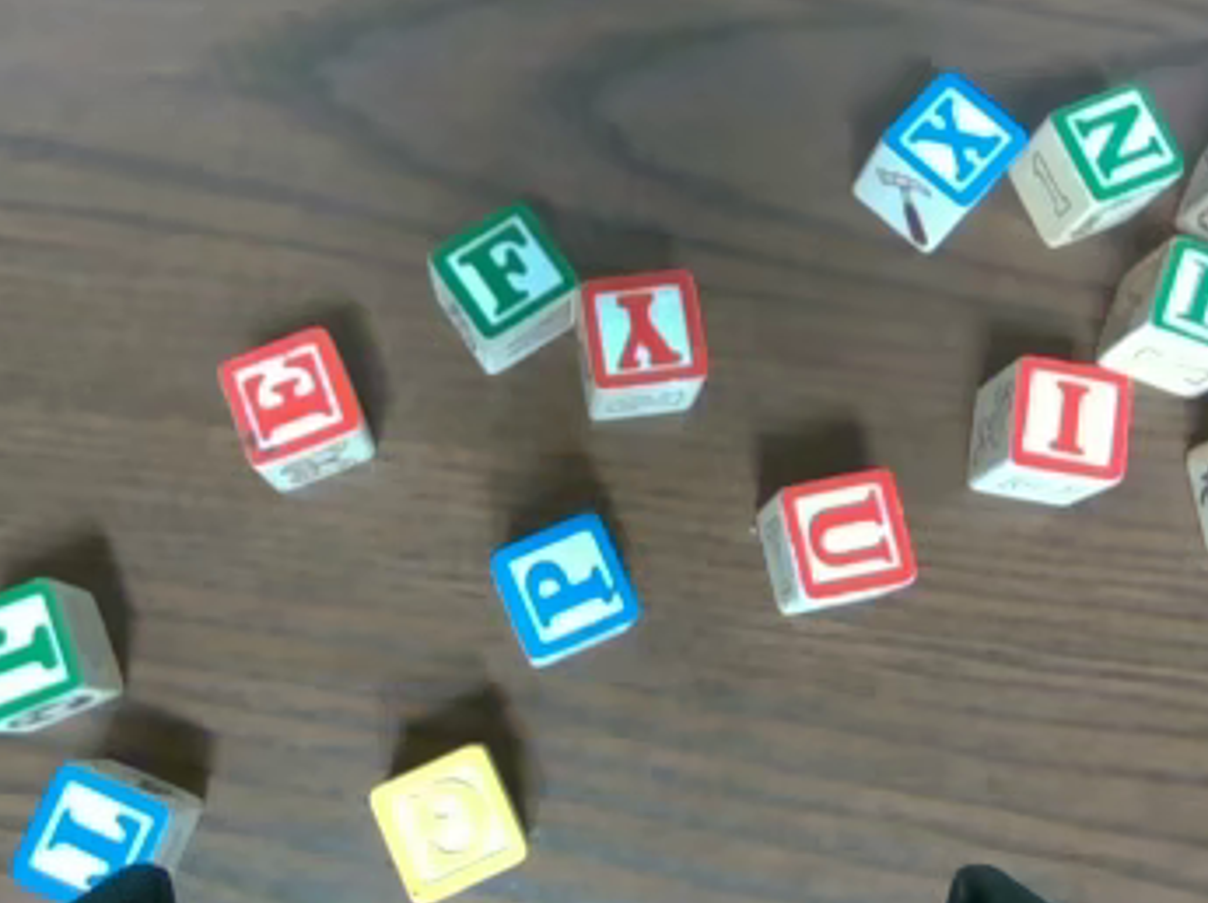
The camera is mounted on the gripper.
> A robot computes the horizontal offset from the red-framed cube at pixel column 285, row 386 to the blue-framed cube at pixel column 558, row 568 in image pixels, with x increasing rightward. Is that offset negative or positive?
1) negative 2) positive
2)
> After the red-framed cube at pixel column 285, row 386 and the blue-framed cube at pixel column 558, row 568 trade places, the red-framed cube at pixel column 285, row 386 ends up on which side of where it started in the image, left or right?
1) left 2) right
2)
